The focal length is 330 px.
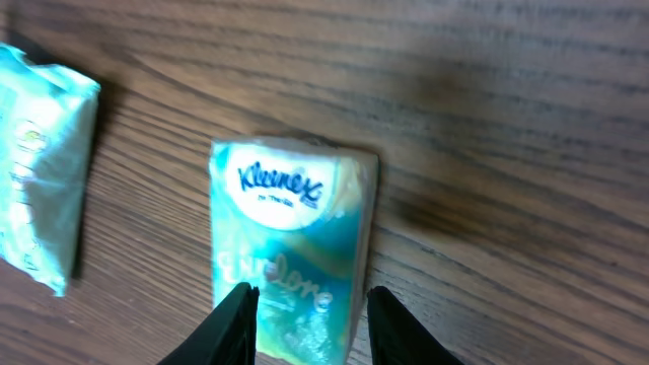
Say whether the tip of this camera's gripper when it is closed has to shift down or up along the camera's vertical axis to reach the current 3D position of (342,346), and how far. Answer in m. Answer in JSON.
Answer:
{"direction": "down", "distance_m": 0.018}

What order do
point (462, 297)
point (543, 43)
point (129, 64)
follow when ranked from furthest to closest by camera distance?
point (129, 64) → point (462, 297) → point (543, 43)

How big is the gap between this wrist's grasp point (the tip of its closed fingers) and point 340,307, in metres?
0.01

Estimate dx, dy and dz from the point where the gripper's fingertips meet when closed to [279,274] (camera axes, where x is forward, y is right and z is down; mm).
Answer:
(5, -13, -6)

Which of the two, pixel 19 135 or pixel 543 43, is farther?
pixel 19 135

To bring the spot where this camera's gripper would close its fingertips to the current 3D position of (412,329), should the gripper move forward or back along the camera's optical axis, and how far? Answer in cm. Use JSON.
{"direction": "back", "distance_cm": 2.8}

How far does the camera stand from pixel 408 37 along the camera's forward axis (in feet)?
0.34

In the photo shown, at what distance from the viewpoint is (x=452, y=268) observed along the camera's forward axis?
115 mm

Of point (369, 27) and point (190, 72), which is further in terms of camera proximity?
point (190, 72)

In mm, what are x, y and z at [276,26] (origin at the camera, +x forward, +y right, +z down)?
(117, -16, -55)

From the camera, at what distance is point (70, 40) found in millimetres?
148

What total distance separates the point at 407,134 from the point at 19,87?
0.478ft

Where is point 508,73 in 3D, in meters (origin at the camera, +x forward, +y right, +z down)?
(0.097, 0.056, -0.032)

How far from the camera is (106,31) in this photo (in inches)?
5.54

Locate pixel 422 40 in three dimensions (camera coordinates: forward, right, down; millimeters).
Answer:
(103, 32, -44)

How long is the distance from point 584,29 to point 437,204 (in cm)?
6.3

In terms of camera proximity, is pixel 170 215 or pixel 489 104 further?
pixel 170 215

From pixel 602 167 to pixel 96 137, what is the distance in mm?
199

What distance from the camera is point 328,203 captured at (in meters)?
0.09

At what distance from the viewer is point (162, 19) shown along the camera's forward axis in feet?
0.43

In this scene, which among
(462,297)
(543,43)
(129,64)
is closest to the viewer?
(543,43)

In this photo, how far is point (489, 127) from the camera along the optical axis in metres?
0.10

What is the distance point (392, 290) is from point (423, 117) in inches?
2.54

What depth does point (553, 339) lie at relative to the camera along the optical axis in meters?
0.11

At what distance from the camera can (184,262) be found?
0.15m

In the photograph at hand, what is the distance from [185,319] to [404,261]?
0.11 metres

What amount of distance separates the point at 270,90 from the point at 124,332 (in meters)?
0.16
